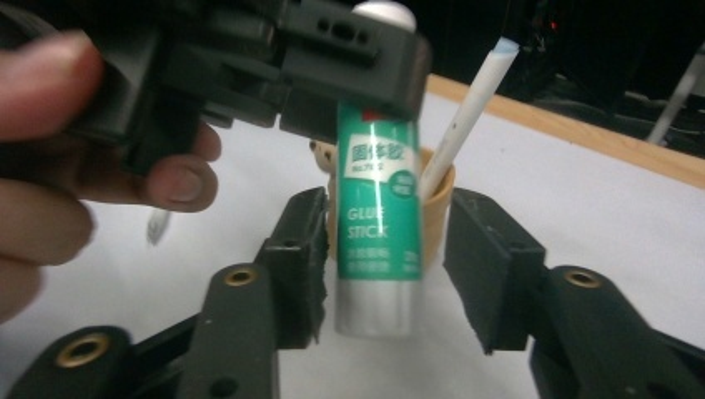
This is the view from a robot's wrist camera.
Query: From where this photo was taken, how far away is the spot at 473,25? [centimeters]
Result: Estimated at 134.5 centimeters.
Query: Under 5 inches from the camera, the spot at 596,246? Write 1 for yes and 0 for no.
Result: 0
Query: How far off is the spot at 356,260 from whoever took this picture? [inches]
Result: Looks like 3.0 inches.
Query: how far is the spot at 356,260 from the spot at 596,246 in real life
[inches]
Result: Around 10.4 inches.
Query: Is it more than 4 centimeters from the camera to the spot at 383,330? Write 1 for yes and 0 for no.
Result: 1
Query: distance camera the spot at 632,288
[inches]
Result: The depth is 9.4 inches.
